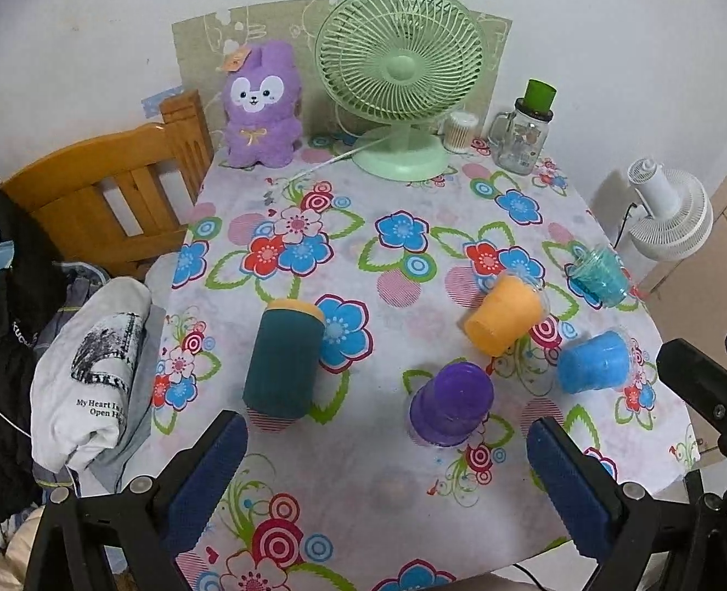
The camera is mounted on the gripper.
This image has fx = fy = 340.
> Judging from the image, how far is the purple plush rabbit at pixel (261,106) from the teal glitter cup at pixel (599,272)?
They're about 0.572 m apart.
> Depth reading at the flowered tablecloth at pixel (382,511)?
0.272 m from the camera.
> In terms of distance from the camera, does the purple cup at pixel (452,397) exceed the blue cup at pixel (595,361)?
no
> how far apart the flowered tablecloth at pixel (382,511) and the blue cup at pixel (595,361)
That's roughly 0.274 m.
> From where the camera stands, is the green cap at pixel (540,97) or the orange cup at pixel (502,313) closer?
Pretty sure it's the orange cup.
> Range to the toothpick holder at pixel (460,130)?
I'd estimate 0.568 m.
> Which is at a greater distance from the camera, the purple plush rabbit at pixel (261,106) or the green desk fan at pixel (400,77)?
The purple plush rabbit is the more distant one.
